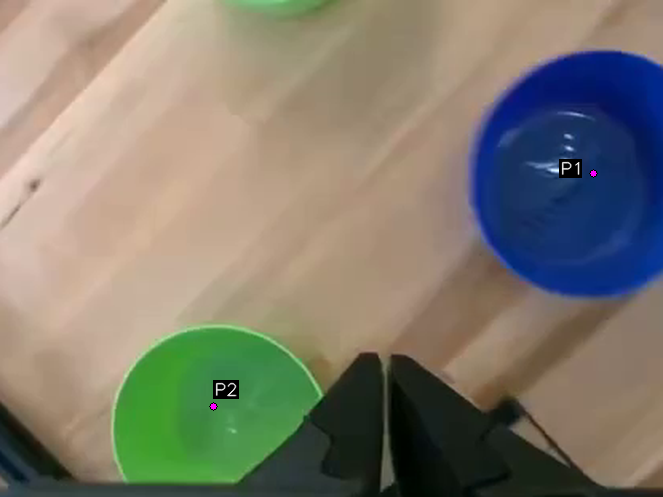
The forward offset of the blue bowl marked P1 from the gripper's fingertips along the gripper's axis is 8.0 inches.
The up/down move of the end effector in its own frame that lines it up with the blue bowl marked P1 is 0.7 inches up.
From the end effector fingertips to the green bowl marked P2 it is 9.1 inches.
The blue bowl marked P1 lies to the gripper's right.
